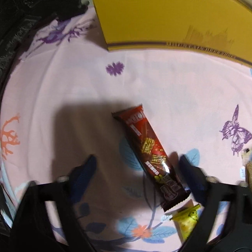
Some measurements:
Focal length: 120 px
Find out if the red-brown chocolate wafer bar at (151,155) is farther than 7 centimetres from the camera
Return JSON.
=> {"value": true}
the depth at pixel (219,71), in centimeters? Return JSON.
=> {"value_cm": 13.5}
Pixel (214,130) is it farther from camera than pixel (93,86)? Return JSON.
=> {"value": false}
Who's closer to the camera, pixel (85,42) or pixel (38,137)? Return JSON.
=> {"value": "pixel (38,137)"}
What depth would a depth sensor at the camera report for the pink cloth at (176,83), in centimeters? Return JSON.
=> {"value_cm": 14.0}
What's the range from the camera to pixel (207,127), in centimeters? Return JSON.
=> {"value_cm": 12.4}
